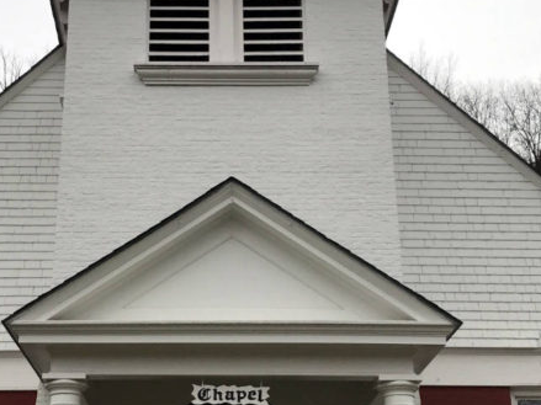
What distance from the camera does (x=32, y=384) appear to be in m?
10.8

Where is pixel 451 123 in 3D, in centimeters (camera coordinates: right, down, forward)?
(240, -104, 1248)

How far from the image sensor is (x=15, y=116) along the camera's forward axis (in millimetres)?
12319

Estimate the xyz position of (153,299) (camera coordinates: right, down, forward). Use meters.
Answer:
(-1.12, 0.93, 8.72)

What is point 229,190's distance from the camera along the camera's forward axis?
9117 mm

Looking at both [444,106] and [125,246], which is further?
[444,106]

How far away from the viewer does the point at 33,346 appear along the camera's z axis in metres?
8.23

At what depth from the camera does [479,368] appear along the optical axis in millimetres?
11134

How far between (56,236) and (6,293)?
4.81ft

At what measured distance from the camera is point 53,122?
12.3m

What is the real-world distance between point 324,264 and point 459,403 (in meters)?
3.32

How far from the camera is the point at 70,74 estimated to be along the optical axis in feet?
35.4

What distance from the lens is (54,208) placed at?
466 inches

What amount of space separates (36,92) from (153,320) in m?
5.29

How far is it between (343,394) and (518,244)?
3368 mm

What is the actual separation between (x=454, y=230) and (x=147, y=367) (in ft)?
16.4

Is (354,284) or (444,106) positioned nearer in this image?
(354,284)

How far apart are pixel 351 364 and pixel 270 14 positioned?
15.7 feet

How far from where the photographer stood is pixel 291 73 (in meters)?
10.8

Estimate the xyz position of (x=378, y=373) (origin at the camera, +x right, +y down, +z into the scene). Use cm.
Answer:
(100, 159, 858)

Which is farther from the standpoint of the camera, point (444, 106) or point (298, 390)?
point (444, 106)
